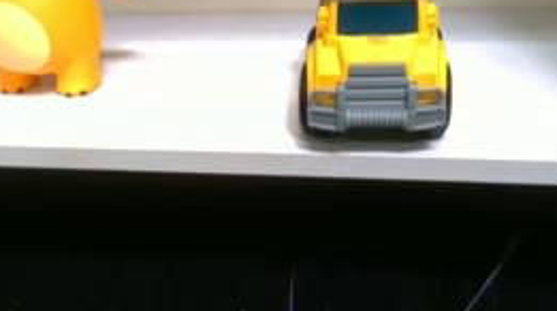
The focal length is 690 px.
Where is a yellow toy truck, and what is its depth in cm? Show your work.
Pixel: (376, 86)
Endpoints: (311, 34), (443, 37)
Apparent size = √((443 - 311)² + (37 - 34)²) = 132 px
True size ≈ 5.3 cm
Depth = focal length × true size / apparent size = 690 × 5.3 / 132 = 27.7 cm
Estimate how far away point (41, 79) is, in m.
0.38
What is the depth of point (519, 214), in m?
0.40
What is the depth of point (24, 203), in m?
0.46
